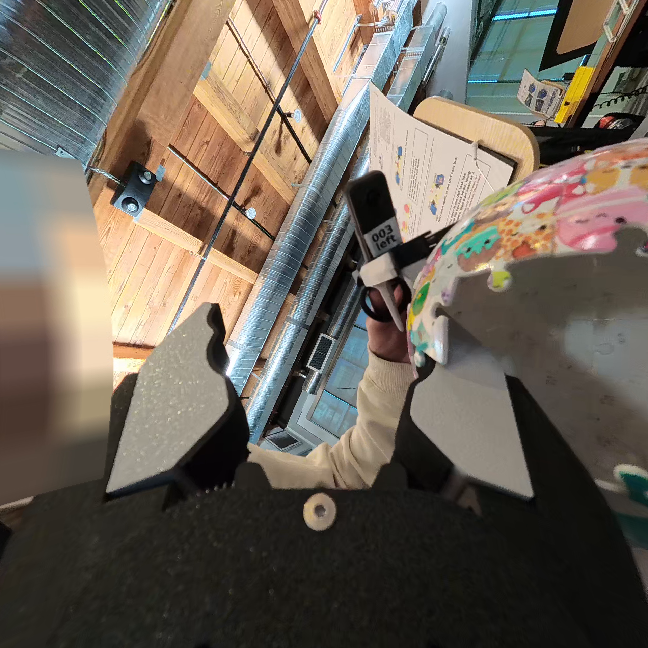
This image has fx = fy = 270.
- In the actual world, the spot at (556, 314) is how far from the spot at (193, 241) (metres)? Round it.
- around 2.9 meters
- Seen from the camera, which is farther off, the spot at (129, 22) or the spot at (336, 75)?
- the spot at (336, 75)
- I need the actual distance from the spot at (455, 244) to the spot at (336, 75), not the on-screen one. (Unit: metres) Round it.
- around 4.8 meters
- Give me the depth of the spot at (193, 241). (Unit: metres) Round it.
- around 2.5 meters
